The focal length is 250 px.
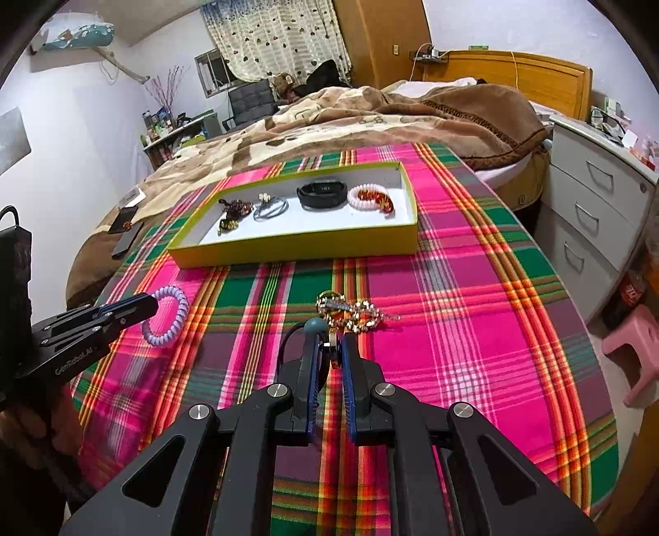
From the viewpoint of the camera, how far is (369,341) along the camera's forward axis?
0.168 metres

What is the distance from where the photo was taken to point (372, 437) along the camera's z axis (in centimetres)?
6.5

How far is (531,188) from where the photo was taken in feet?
1.924

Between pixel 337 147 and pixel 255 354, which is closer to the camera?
pixel 255 354

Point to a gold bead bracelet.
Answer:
[354, 316]

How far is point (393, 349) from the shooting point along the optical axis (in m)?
0.160

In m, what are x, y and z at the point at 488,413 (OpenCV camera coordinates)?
(0.095, 0.081, 0.112)

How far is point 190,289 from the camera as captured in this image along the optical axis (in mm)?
251

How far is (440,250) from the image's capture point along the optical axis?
0.708ft

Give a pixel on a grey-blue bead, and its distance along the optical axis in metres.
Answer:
[314, 326], 0.122 metres

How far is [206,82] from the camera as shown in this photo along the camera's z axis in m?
1.885

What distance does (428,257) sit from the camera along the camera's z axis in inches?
8.43

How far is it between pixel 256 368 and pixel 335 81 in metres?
2.729

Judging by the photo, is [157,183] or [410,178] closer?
[410,178]

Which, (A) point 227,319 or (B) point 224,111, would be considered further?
(B) point 224,111

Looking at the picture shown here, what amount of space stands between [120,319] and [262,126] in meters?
1.300

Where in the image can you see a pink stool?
[638, 330]

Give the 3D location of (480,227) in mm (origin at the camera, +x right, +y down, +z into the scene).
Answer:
(157, -50, 225)

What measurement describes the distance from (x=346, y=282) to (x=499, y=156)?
0.661 meters

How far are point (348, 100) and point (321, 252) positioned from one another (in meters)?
1.267
